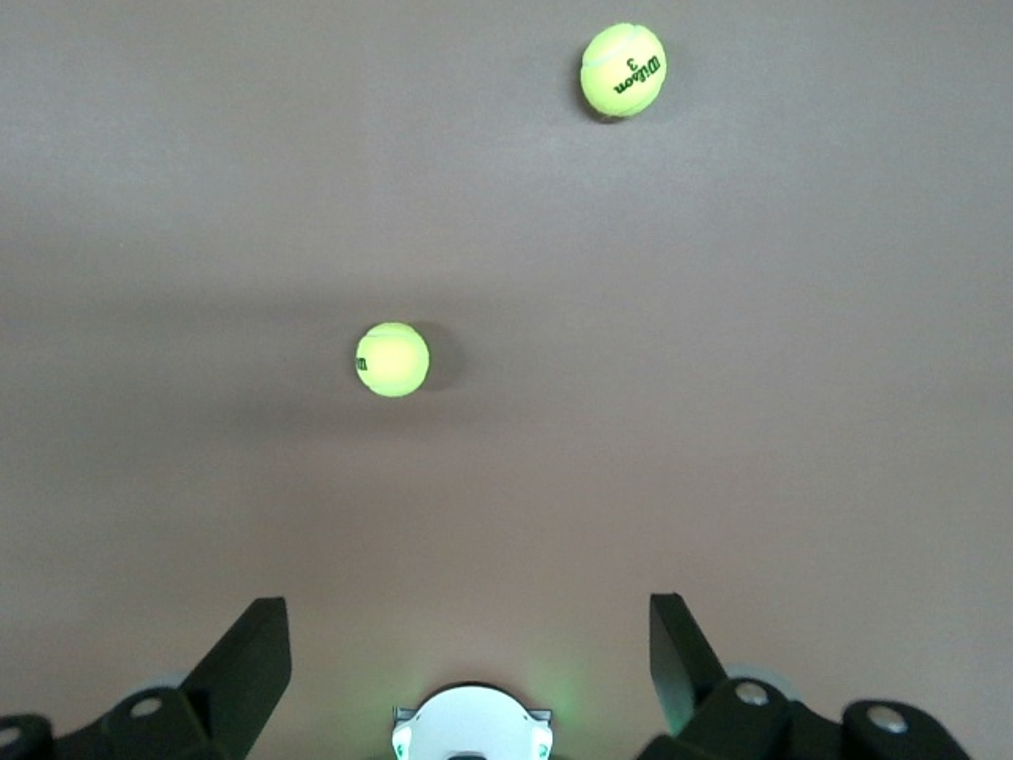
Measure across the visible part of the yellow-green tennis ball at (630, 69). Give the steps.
Physical size ≈ 6.6 cm
Edge pixels: (581, 69), (665, 69)
Size in pixels = 665 - 581 = 84 px
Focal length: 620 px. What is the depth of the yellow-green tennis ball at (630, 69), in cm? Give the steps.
Distance from the camera = focal length * physical size / size in pixels = 620 * 6.6 / 84 = 48.7 cm
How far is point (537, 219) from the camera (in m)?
0.57
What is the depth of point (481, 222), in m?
0.57
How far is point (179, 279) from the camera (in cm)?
58.0
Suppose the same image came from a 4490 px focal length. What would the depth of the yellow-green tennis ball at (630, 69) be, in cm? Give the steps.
Distance from the camera = focal length * physical size / size in pixels = 4490 * 6.6 / 84 = 352.8 cm
